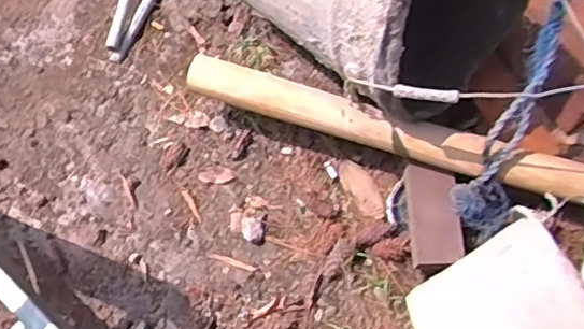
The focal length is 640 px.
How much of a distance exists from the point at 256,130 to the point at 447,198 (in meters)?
0.321

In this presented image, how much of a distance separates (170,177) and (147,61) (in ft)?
0.721

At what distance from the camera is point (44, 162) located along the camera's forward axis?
104.3 centimetres

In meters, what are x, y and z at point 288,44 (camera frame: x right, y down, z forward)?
(-0.005, -0.202, 1.070)

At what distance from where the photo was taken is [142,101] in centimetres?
106.3

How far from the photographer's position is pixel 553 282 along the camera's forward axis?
0.699 m

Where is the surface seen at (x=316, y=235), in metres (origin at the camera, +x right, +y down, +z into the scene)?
(0.038, 0.109, 0.974)

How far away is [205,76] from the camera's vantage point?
0.936 metres

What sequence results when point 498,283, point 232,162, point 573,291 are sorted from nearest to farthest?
point 573,291 < point 498,283 < point 232,162

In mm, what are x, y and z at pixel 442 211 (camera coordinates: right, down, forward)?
(219, 68, 927)

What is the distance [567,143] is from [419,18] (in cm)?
30.5

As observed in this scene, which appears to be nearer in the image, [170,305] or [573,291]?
[573,291]

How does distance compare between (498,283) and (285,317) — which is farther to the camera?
(285,317)

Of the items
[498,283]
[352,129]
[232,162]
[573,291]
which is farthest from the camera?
[232,162]

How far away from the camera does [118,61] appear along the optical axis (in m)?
1.092

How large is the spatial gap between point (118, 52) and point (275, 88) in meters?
0.316

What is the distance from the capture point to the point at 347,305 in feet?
3.098

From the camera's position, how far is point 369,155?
1013 millimetres

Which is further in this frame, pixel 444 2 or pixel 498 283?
pixel 444 2

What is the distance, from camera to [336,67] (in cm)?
87.7

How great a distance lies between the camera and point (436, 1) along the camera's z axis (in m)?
1.000

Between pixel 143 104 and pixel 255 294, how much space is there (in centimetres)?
36.7

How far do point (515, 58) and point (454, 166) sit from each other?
0.174 meters
